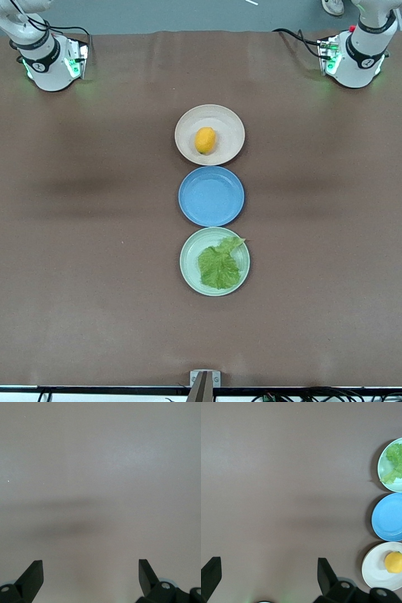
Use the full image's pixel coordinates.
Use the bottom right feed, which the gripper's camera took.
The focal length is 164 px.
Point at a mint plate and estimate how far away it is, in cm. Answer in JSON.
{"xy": [397, 485], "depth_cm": 62.5}
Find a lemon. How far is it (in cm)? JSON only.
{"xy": [395, 562], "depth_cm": 64.3}
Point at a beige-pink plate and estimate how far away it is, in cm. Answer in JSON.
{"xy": [375, 570], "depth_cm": 69.5}
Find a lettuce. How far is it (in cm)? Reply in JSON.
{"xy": [400, 461], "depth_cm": 60.3}
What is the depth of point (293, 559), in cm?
67.6
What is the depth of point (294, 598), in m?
0.710
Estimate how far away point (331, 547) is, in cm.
67.3
